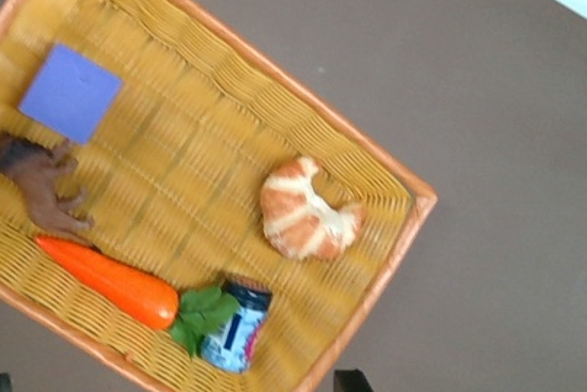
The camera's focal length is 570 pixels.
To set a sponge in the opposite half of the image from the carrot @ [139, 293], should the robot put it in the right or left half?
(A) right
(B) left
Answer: (A) right
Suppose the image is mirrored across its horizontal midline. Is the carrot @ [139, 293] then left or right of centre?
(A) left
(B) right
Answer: (A) left
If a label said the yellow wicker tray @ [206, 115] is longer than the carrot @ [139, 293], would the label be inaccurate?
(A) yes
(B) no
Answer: (B) no
